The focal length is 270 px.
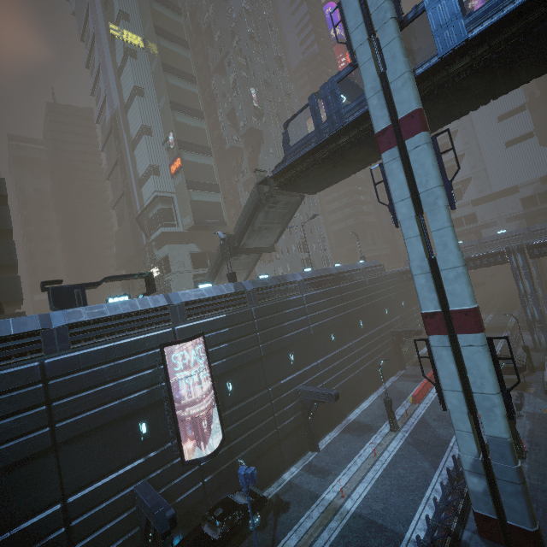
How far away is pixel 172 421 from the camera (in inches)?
601

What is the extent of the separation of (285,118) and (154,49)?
24236 mm

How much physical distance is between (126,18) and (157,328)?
50.4 m

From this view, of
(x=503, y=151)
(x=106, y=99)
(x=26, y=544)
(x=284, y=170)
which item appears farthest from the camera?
(x=503, y=151)

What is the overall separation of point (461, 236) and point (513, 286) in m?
25.9

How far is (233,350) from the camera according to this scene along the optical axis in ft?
61.0

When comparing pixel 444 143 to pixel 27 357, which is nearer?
pixel 27 357

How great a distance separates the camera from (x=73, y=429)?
483 inches

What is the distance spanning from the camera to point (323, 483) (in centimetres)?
1766

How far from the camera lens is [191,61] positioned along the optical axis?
4362cm

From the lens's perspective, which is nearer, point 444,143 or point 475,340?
point 475,340

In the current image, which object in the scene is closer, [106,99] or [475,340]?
[475,340]

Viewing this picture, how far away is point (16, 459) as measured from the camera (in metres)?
10.9

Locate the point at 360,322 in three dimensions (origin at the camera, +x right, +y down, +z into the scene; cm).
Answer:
(963, 546, 3036)

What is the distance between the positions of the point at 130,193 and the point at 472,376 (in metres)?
49.2

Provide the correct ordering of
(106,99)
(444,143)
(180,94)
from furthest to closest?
(444,143) > (106,99) > (180,94)

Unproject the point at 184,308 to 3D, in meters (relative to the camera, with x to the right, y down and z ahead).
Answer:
(-5.65, 2.19, 17.30)

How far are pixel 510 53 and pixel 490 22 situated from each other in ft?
4.97

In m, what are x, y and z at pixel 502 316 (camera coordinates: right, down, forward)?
(40.12, 7.55, 47.81)

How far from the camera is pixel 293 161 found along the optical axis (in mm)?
18391

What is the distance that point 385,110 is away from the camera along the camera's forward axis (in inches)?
515

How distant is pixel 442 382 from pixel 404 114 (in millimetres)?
12400

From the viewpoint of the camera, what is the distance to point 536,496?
534 inches
